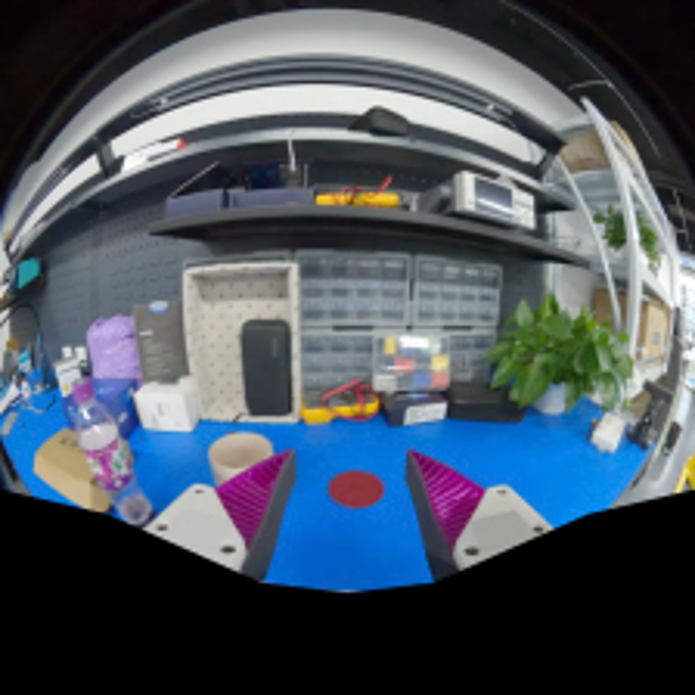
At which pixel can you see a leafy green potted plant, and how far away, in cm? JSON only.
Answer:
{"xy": [563, 352], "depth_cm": 48.0}

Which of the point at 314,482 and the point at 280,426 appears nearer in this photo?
the point at 314,482

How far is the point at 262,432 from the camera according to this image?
0.541 m

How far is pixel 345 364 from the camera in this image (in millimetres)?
675

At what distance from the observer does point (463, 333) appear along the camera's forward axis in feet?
2.275

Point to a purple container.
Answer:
[116, 345]

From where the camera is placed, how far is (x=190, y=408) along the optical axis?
523 mm

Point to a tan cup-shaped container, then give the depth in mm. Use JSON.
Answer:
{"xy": [240, 454], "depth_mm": 384}

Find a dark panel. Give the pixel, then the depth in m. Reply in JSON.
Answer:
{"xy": [268, 370], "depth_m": 0.552}

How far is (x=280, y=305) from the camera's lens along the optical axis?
1.951ft

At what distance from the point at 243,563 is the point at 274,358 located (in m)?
0.506

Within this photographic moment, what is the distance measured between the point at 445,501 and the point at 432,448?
444 millimetres

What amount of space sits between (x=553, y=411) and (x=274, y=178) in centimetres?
96.8

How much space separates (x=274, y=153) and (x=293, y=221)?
0.251 meters

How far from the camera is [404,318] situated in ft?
2.167

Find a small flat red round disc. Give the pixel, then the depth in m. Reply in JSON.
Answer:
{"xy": [358, 488], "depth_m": 0.389}

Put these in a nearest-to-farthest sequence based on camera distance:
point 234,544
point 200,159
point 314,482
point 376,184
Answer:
point 234,544 < point 314,482 < point 200,159 < point 376,184

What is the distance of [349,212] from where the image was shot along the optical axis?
0.454 meters

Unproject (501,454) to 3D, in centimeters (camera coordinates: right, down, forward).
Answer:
(30.5, 21.6, 44.9)

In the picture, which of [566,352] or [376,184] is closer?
[566,352]

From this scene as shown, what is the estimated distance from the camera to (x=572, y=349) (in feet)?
1.472

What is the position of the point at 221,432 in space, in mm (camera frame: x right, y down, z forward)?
(-275, 188, 524)
